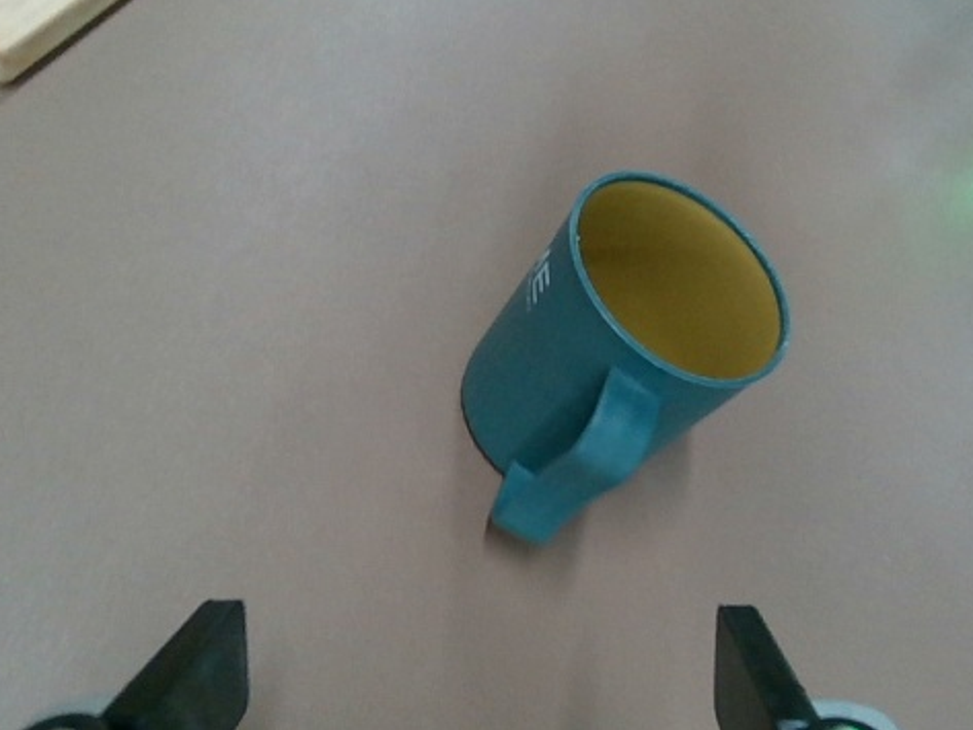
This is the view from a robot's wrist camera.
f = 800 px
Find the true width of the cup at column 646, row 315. 2.8 in
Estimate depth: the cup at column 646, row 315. 12.0 in
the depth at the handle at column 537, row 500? 9.6 in
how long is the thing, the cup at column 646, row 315 4.7 in
